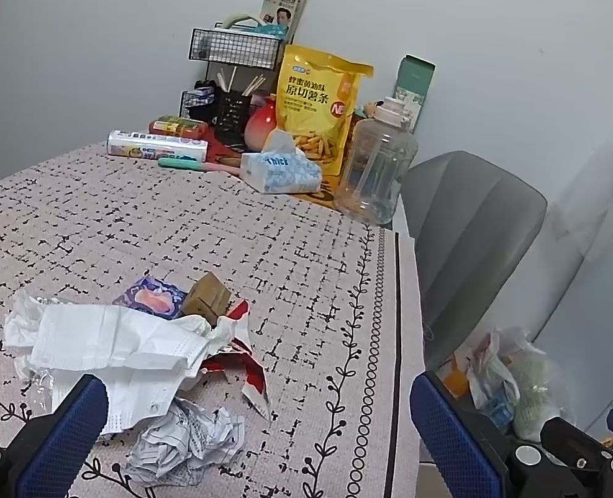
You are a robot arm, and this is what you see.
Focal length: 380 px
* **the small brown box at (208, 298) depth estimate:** 34 centimeters
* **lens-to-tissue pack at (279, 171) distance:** 67 centimeters
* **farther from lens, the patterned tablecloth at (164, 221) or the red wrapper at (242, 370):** the patterned tablecloth
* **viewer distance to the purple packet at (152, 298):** 34 centimeters
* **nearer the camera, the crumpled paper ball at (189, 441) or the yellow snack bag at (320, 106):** the crumpled paper ball
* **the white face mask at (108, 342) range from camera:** 21 centimeters
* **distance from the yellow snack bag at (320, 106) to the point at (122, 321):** 70 centimeters
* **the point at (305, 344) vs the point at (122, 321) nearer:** the point at (122, 321)
